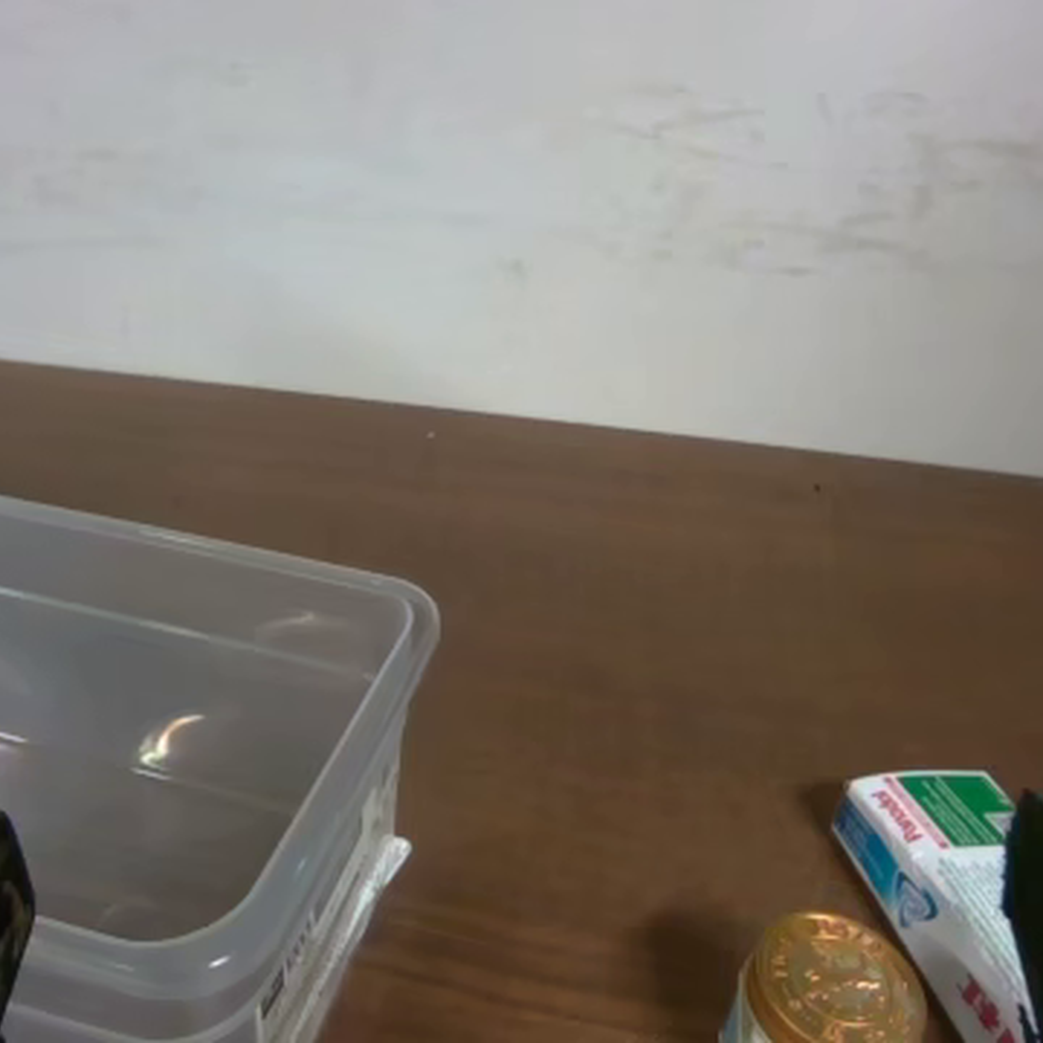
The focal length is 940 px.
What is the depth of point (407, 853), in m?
0.291
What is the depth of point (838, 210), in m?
0.552
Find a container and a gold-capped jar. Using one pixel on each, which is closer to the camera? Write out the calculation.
Container: at (134, 682), depth ≈ 30.7 cm
Gold-capped jar: at (830, 989), depth ≈ 21.9 cm
Comparison: 21.9 < 30.7
Answer: gold-capped jar
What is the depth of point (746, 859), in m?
0.319
